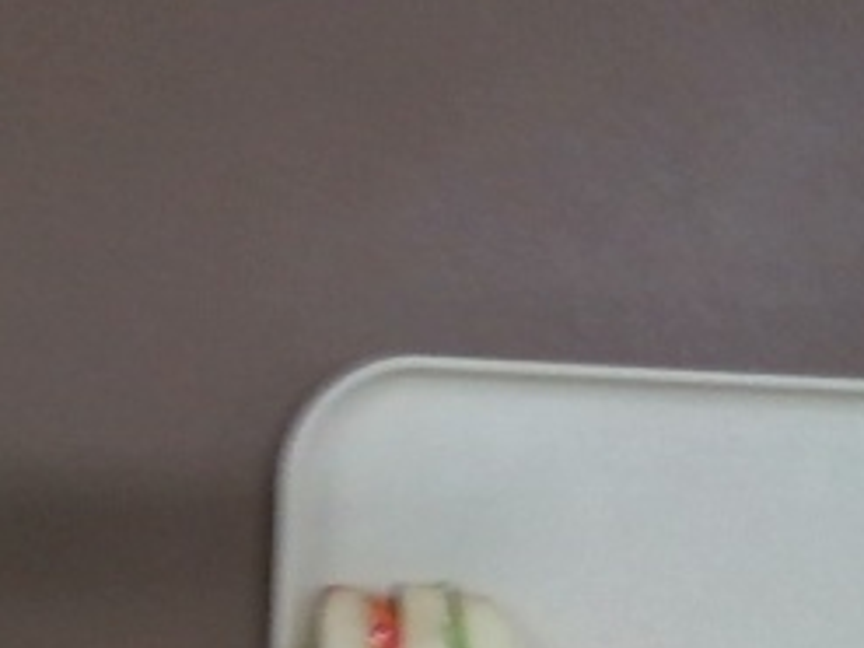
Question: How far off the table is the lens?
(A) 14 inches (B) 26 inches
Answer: (A) 14 inches

